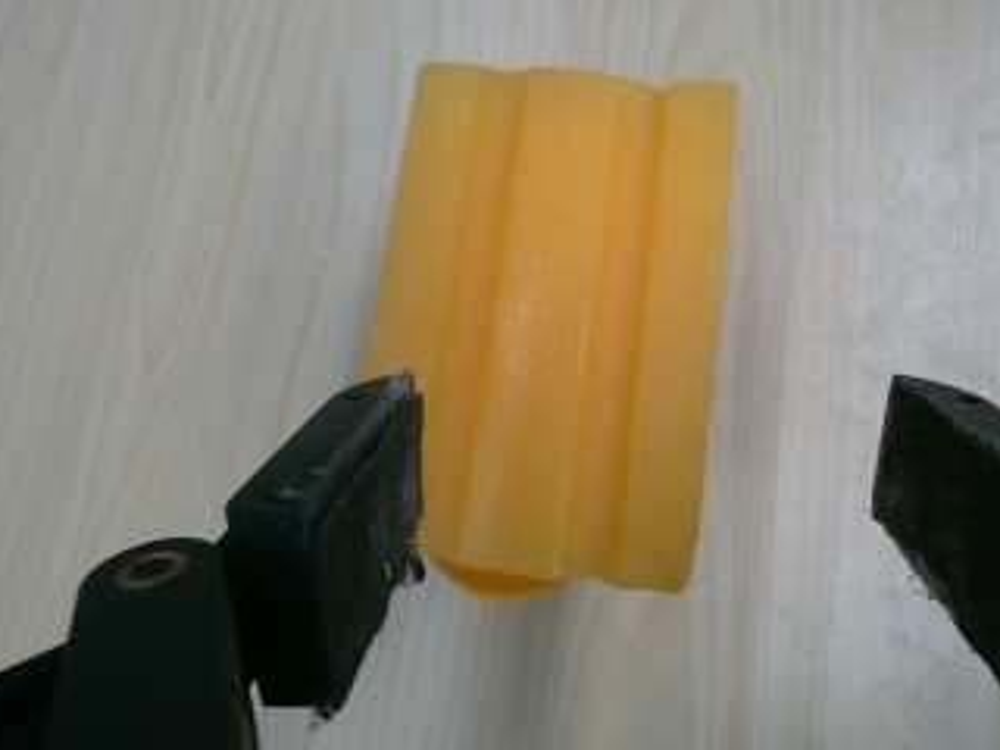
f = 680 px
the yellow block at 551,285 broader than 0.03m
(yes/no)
Yes.
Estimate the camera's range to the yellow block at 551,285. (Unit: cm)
It's 13.7cm away.
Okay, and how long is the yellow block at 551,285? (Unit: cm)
Around 11.4cm long.
